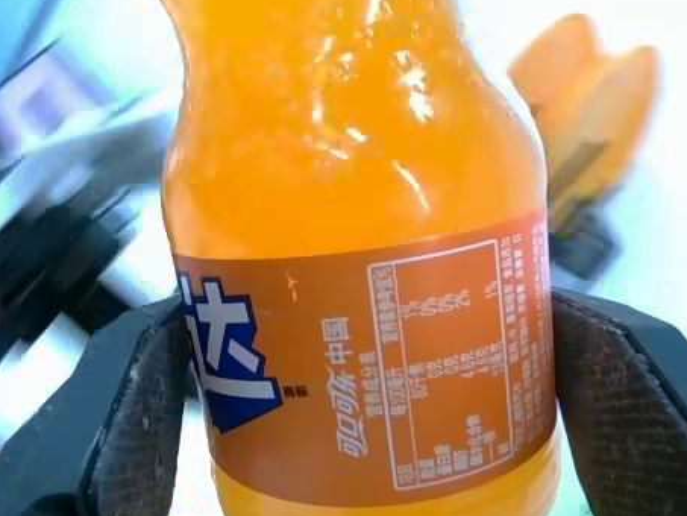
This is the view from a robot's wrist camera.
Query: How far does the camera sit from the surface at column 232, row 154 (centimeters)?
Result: ~8.2 centimeters
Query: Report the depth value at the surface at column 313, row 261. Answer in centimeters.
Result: ~7.5 centimeters
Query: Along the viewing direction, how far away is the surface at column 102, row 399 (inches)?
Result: ~2.7 inches
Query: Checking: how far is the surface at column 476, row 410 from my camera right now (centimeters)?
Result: ~8.1 centimeters
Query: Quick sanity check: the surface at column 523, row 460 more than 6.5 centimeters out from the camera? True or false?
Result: True
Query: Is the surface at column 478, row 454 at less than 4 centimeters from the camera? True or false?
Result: False
